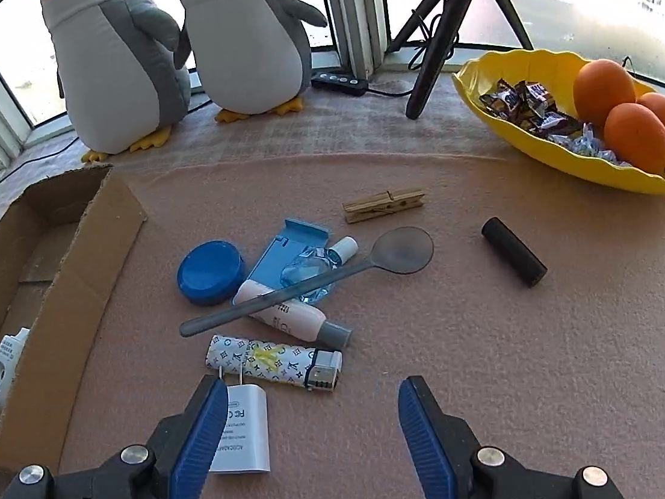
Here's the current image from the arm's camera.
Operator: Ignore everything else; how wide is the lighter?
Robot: The span of the lighter from edge to edge is 2.2 centimetres.
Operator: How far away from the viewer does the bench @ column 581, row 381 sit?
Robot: The range from the camera to the bench is 17.0 centimetres.
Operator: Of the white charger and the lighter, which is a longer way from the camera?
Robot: As for the white charger and the lighter, the farther away is the lighter.
